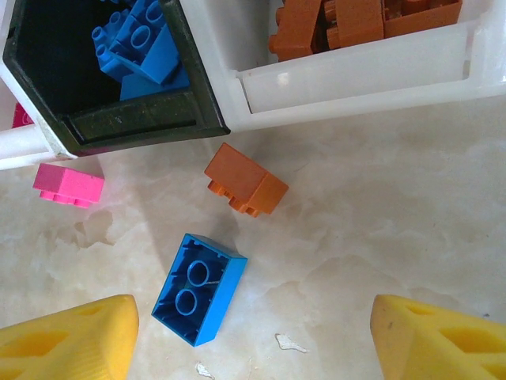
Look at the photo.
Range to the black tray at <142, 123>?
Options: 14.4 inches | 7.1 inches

7.1 inches

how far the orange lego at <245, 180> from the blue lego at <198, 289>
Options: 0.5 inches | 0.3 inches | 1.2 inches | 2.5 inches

2.5 inches

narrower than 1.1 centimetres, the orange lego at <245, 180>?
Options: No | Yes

No

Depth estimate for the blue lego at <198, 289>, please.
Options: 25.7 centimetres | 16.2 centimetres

16.2 centimetres

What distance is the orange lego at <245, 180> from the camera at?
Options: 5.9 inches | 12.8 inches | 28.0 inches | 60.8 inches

5.9 inches

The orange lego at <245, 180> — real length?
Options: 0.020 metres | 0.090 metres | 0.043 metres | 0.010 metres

0.043 metres

